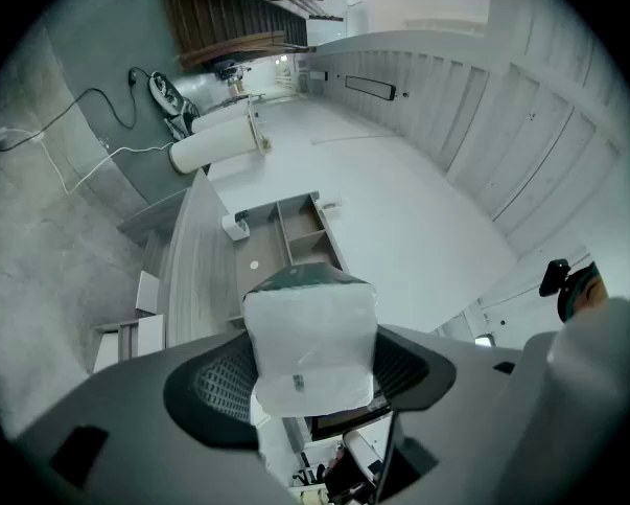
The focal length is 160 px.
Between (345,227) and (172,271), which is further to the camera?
(345,227)

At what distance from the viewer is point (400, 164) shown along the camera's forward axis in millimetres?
1396

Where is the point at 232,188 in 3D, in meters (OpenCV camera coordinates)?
(-0.749, -0.586, 1.277)

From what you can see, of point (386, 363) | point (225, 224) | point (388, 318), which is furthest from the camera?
point (225, 224)

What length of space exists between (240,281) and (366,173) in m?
1.336

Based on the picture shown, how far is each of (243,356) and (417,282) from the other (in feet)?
3.148

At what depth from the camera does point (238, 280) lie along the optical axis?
32.76 inches

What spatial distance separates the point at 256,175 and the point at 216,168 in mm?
631

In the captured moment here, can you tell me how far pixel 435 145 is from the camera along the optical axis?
140.3 cm

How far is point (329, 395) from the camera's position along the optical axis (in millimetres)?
72

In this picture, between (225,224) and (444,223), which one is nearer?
(225,224)

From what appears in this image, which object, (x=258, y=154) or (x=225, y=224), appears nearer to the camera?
(x=225, y=224)

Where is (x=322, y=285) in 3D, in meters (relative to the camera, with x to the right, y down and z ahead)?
(0.003, 0.015, 0.068)

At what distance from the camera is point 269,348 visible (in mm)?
67

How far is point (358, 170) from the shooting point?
132.3cm

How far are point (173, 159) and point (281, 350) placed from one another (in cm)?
165.1

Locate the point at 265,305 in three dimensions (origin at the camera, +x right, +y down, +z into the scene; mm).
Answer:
(-21, 23, 64)

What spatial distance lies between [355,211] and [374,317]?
1073 mm

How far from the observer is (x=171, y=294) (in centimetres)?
33.8

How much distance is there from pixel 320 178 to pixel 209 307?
1225mm

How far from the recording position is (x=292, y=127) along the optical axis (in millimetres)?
1998

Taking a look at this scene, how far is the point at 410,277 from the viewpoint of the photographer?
81.3cm

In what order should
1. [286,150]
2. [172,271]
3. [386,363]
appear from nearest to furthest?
[386,363]
[172,271]
[286,150]
